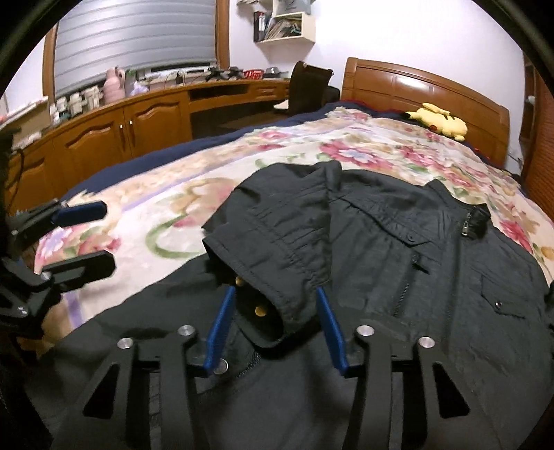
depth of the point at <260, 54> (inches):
60
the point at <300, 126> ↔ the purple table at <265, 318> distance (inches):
No purple table in this image
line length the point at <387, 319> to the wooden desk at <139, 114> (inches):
46
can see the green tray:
No
